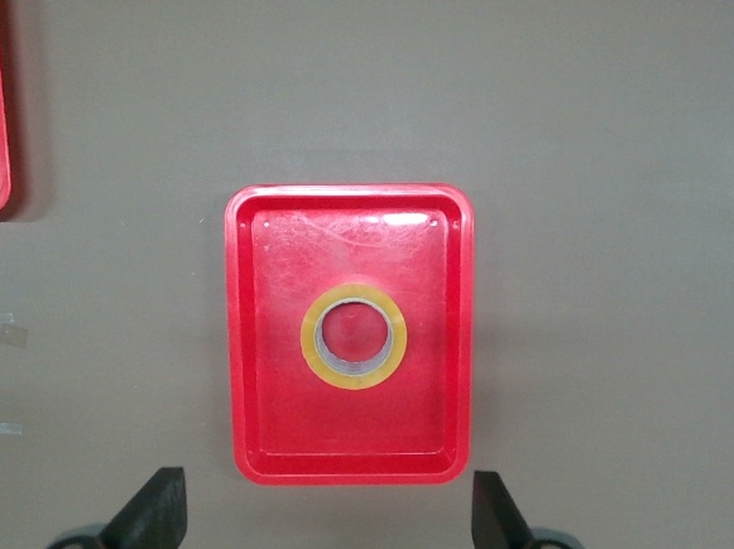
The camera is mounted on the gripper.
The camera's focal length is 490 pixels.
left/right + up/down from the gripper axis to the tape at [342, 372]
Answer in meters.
0.011 m to the left / 0.054 m down
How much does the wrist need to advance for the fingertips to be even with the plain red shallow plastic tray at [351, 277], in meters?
about 0.398 m
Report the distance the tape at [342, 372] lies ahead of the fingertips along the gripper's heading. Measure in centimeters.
about 35.3 cm
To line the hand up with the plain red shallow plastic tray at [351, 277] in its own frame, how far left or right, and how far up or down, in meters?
0.003 m to the left / 0.046 m up
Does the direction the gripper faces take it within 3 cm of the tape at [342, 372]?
no
